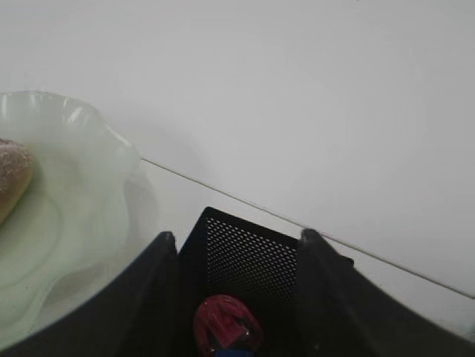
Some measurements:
Need to align with the red pencil sharpener @ (226, 326): what's my horizontal and vertical correction?
Left: 4 mm / down: 100 mm
Relative to the gripper, where exactly is the holder @ (252, 253): left/right, above/below, ahead/behind?
Right: 9 mm / down: 42 mm / forward: 46 mm
